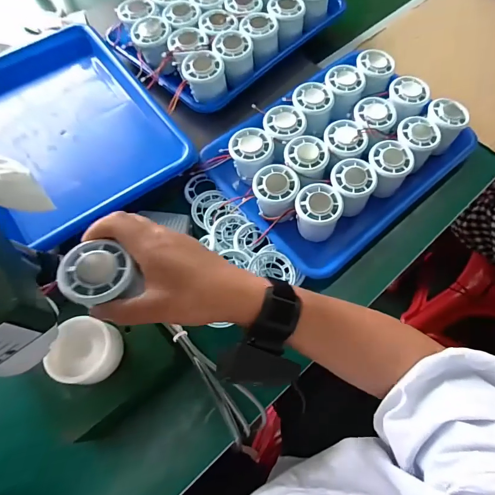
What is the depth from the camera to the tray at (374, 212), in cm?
47.0
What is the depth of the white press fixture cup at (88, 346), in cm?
32.9
